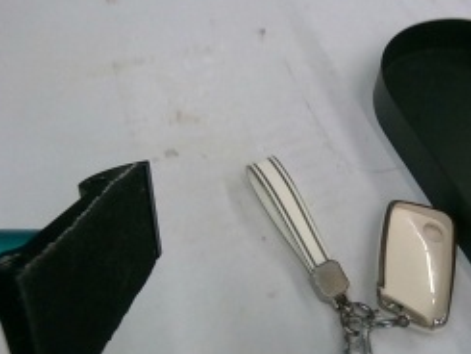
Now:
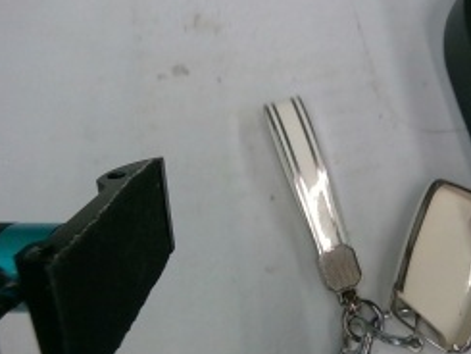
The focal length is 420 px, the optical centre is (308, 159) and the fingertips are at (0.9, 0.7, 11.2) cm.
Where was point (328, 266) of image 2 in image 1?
[320, 279]
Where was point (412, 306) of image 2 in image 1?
[394, 299]
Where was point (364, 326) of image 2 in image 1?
[360, 321]
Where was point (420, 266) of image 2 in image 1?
[393, 266]
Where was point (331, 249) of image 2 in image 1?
[320, 264]
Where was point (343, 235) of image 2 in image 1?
[327, 254]
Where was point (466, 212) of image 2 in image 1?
[419, 222]
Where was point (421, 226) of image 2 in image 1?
[387, 236]
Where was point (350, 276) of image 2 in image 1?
[340, 284]
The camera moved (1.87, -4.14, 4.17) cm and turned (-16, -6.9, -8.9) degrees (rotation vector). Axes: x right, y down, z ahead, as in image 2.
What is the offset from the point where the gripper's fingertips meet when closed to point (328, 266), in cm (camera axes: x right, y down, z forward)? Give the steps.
Same point in image 1: (320, 279)
Lens distortion: small
With the camera's turn undone = (320, 279) rotated by (16, 6.9, 8.9) degrees = (360, 164)
Disparity in y = 164 - 266 = -102 px
Pixels from centre = 164 - 159 = 5 px
Depth = (focal length · move down - pixels from centre · move ahead) / disparity = (420 · (-4.14) - 5 · 4.17) / (-102) = (-1738.8 - 20.85) / (-102) = -1759.65 / (-102) = 17.3 cm
Right of the camera = (x - centre x) · depth / focal length = (328 - 308) · 17.3 / 420 = 0.8 cm
Down from the camera = (y - centre y) · depth / focal length = (266 - 159) · 17.3 / 420 = 4.4 cm
Offset = (right, down, depth) - fingertips = (0.8, 4.4, 17.3) - (0.9, 0.7, 11.2) = (-0.1, 3.7, 6.1) cm
Would the fingertips close on that exact spot? no
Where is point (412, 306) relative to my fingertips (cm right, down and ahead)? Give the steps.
Same point in image 1: (394, 299)
Lens distortion: small
With the camera's turn undone = (394, 299) rotated by (16, 6.9, 8.9) degrees = (429, 194)
Disparity in y = 194 - 306 = -112 px
Pixels from centre = 194 - 159 = 35 px
Depth = (focal length · move down - pixels from centre · move ahead) / disparity = (420 · (-4.14) - 35 · 4.17) / (-112) = (-1738.8 - 145.95) / (-112) = -1884.75 / (-112) = 16.8 cm
Right of the camera = (x - centre x) · depth / focal length = (412 - 308) · 16.8 / 420 = 4.2 cm
Down from the camera = (y - centre y) · depth / focal length = (306 - 159) · 16.8 / 420 = 5.9 cm
Offset = (right, down, depth) - fingertips = (4.2, 5.9, 16.8) - (0.9, 0.7, 11.2) = (3.3, 5.2, 5.6) cm
Would the fingertips close on that exact spot? no
